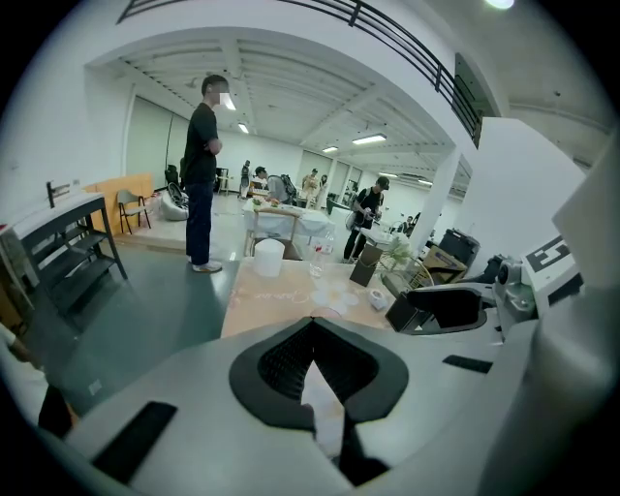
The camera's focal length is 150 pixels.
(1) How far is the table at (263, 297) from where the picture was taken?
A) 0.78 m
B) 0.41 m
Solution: B) 0.41 m
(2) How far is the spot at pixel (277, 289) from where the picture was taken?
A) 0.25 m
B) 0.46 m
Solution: B) 0.46 m
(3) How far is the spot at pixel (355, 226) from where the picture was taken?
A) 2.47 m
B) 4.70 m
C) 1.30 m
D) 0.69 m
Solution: A) 2.47 m
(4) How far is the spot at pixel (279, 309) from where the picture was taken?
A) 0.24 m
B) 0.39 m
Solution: B) 0.39 m
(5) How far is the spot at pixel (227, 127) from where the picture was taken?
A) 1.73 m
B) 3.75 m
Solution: B) 3.75 m
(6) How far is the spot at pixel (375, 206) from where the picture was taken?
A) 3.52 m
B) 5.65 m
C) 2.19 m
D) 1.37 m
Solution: C) 2.19 m
